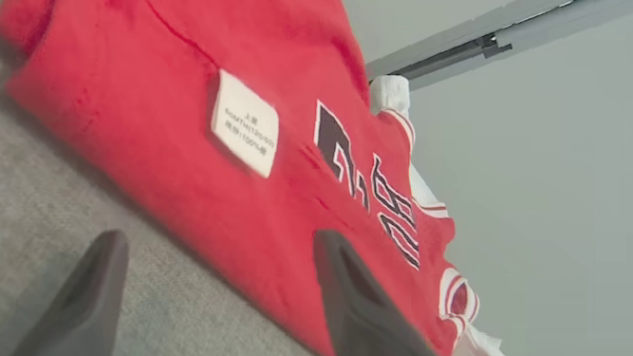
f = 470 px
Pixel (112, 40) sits 0.114 m from the camera.
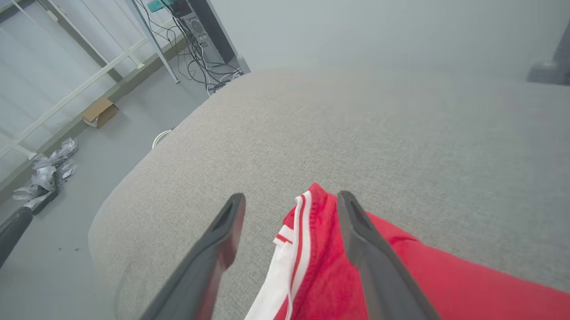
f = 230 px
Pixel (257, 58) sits 0.928 m from the camera.
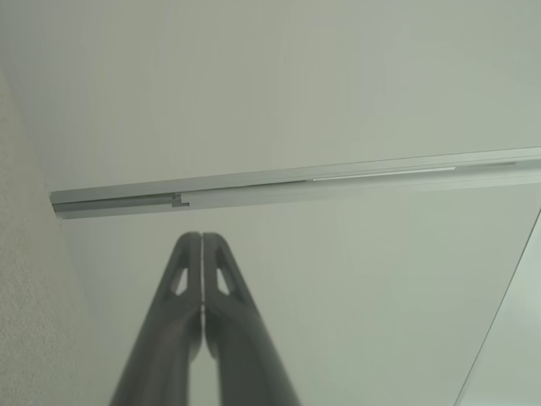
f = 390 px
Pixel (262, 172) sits 0.734 m from the camera.
